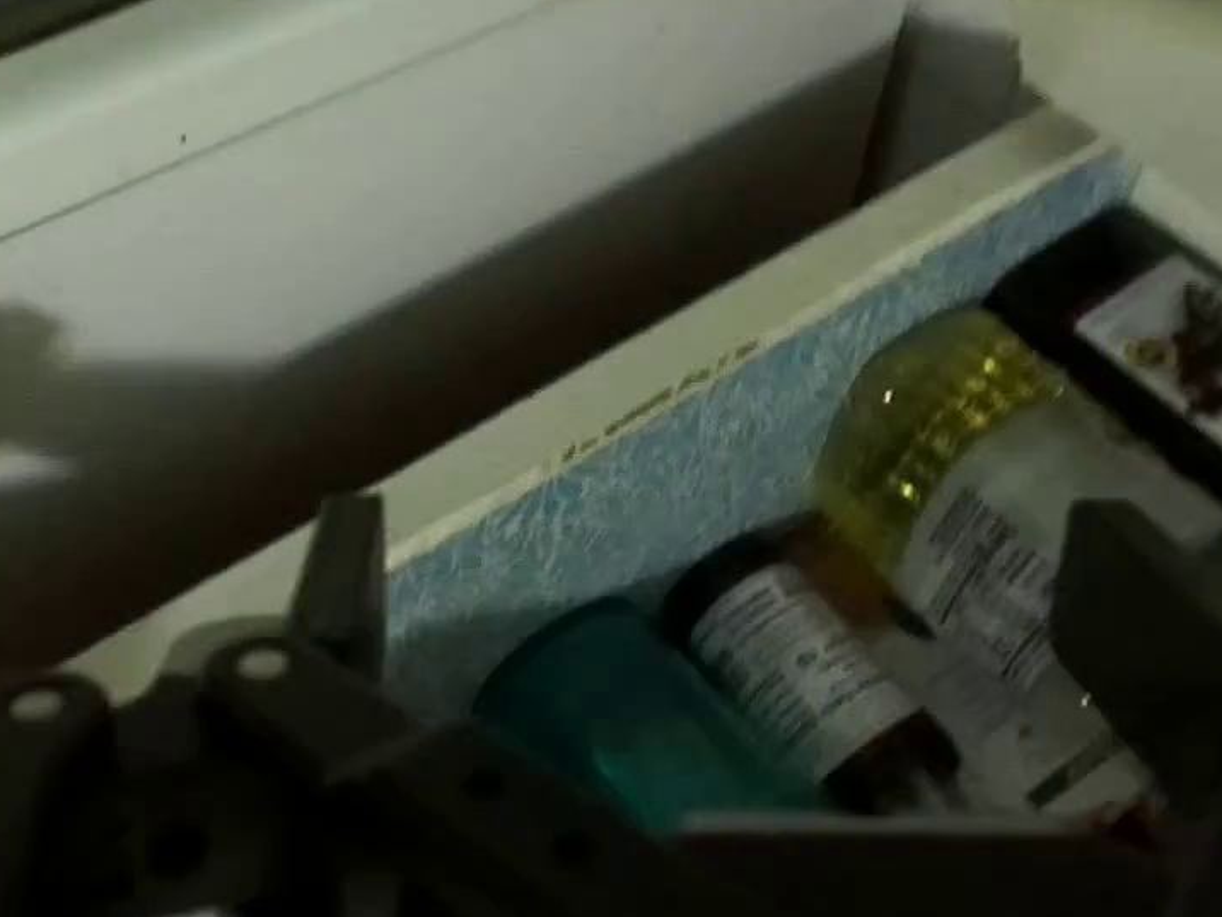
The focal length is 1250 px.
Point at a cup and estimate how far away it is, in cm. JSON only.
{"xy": [635, 714], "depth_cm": 36.9}
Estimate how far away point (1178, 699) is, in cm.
13.3
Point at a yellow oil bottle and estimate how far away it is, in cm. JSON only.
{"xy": [942, 456], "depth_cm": 36.7}
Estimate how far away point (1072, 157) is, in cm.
36.6
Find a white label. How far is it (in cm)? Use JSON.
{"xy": [797, 670], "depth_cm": 39.4}
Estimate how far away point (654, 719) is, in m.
0.369
